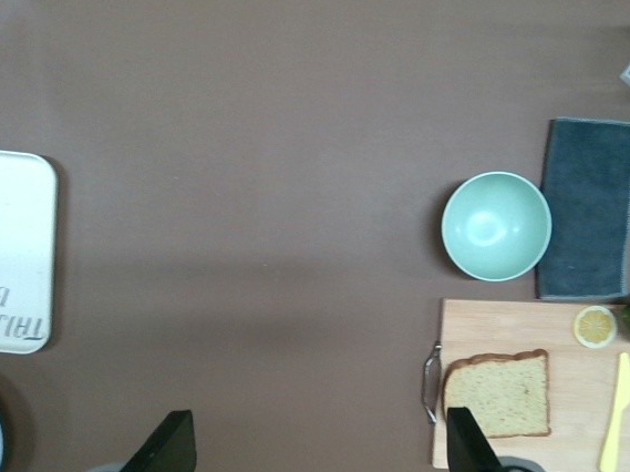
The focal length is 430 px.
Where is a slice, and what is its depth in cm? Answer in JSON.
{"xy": [496, 393], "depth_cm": 57.2}
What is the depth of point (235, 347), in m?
0.580
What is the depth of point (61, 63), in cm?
54.5
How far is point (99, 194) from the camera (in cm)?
56.0
